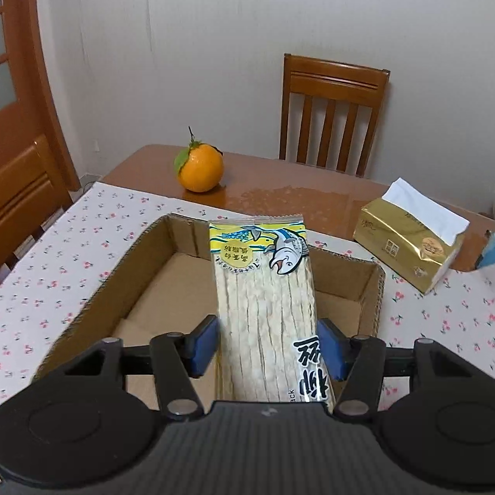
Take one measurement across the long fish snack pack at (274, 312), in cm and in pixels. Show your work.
Actual size ≈ 5.0 cm
Opposite edges: (218, 315), (315, 311)
Apparent size = sqrt((315 - 218)^2 + (315 - 311)^2) = 97 px
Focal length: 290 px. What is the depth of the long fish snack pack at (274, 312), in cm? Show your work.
Depth = focal length * actual size / apparent size = 290 * 5.0 / 97 = 14.9 cm
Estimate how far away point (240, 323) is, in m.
0.144
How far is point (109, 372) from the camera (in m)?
0.067
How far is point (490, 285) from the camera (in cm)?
32.0
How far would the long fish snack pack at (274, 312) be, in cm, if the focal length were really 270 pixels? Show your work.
Depth = focal length * actual size / apparent size = 270 * 5.0 / 97 = 13.9 cm
